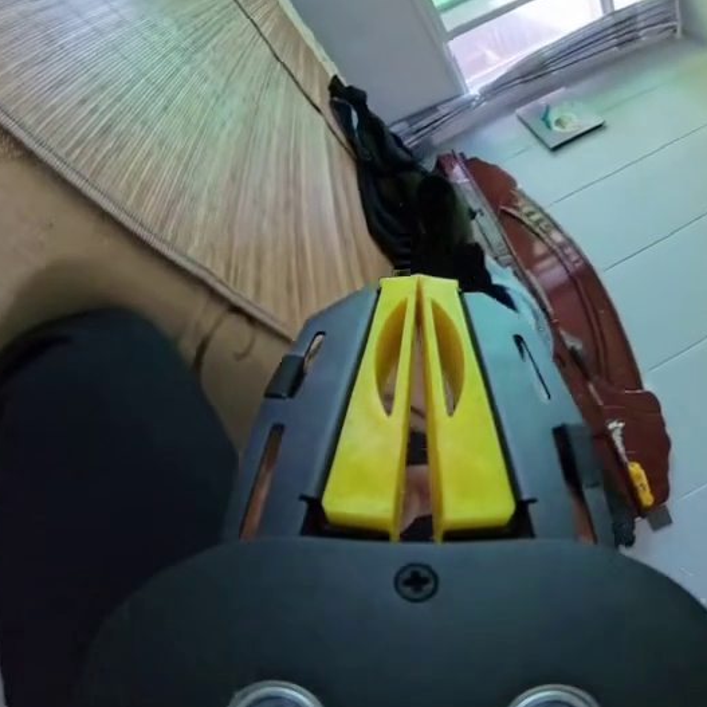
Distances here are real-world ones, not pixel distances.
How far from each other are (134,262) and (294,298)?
0.179 metres

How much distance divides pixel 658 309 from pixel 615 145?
3.589 ft

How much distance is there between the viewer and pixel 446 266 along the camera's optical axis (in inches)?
33.18

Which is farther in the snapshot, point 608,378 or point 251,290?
point 608,378

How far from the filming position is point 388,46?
1814 mm

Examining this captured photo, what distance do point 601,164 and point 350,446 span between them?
2.343m

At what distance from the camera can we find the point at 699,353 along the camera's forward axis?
44.36 inches

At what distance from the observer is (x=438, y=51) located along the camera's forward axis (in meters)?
1.858

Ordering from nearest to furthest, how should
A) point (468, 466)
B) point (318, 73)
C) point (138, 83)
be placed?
point (468, 466) < point (138, 83) < point (318, 73)

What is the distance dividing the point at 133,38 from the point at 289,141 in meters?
0.330

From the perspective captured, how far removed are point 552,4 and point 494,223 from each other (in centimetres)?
175.3

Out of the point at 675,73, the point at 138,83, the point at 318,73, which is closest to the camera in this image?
the point at 138,83

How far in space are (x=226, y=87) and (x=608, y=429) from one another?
4.830ft

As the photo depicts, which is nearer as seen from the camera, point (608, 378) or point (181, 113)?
point (181, 113)

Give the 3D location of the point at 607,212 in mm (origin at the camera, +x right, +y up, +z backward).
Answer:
(1301, 698, -1548)

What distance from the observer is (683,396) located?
1137 millimetres

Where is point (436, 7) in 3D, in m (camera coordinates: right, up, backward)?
(0.438, 2.153, -1.662)

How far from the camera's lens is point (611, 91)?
1690 millimetres

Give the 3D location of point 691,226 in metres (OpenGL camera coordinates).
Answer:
(1.609, 0.556, -1.243)

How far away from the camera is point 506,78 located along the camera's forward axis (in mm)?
1955

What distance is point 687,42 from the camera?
53.94 inches

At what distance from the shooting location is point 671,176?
1.350 metres

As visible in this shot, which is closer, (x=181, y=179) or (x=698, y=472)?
(x=181, y=179)
